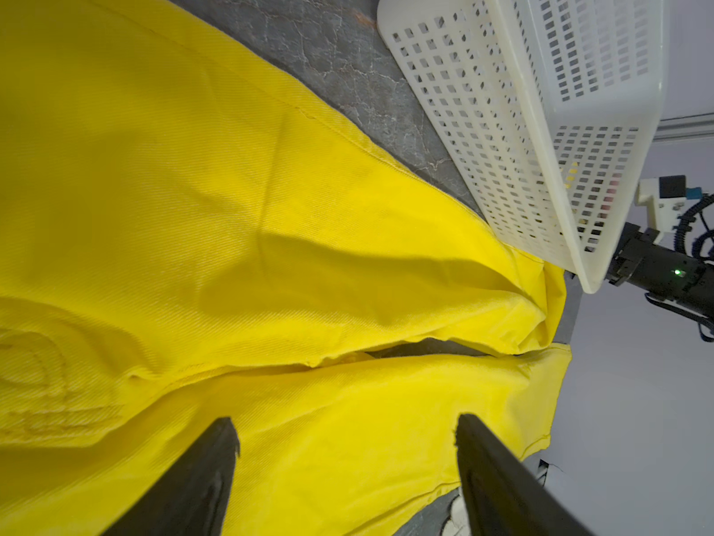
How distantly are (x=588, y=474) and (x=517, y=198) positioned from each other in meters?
0.695

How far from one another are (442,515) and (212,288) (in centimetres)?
45.1

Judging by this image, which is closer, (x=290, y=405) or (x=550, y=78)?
(x=290, y=405)

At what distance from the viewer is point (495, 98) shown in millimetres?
191

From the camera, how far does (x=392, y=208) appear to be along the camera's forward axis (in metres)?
0.255

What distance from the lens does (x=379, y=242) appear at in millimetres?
255

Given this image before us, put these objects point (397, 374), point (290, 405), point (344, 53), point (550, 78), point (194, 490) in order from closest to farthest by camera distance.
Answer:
1. point (194, 490)
2. point (290, 405)
3. point (344, 53)
4. point (397, 374)
5. point (550, 78)

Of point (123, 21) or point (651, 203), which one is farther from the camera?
point (651, 203)

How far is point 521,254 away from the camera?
40.8 cm

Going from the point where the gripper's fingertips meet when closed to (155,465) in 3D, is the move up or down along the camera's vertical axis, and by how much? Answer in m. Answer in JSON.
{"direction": "down", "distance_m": 0.043}

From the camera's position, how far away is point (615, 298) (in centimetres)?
65.1

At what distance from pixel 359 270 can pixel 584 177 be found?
0.318 metres

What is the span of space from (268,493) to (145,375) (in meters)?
0.132

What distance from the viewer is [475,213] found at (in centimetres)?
32.9

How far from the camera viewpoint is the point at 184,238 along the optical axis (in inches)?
5.53

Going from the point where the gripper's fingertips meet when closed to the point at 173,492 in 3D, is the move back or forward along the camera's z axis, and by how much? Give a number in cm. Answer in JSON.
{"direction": "back", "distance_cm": 3.2}

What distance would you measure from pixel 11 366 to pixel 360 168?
0.675 ft

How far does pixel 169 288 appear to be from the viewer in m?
0.130

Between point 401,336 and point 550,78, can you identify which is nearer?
point 401,336

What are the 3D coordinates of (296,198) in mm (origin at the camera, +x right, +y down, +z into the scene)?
(-41, -43, 196)

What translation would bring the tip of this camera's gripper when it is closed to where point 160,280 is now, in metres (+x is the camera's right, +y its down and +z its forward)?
(-0.082, -0.044, 0.034)

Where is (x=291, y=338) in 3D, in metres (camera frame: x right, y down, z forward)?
(-0.035, 0.035, 0.159)

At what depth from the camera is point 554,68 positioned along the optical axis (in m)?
0.374

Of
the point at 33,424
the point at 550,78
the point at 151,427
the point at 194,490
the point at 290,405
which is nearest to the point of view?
the point at 194,490

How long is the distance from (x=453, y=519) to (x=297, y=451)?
0.337 meters

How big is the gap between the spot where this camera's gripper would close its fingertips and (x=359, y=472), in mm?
227

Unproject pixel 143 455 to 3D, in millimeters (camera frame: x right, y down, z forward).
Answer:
(-102, 84, 138)
